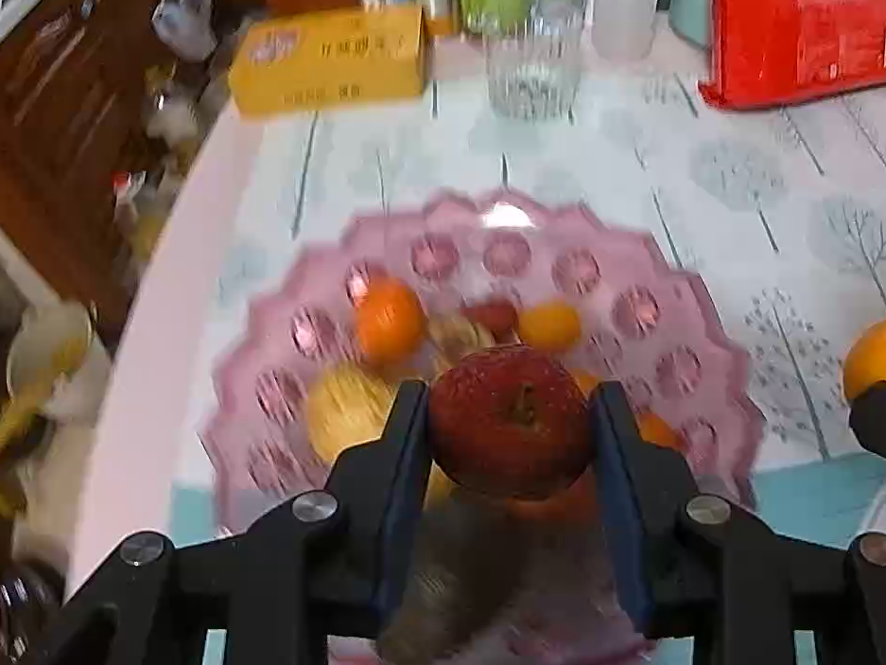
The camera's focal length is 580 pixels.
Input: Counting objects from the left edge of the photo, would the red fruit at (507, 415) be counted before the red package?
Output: Yes
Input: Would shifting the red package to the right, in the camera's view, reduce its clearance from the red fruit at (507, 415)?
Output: No
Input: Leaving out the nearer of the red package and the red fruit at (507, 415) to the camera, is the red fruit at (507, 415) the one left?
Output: No
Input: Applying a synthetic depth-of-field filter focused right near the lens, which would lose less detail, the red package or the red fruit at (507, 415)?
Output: The red fruit
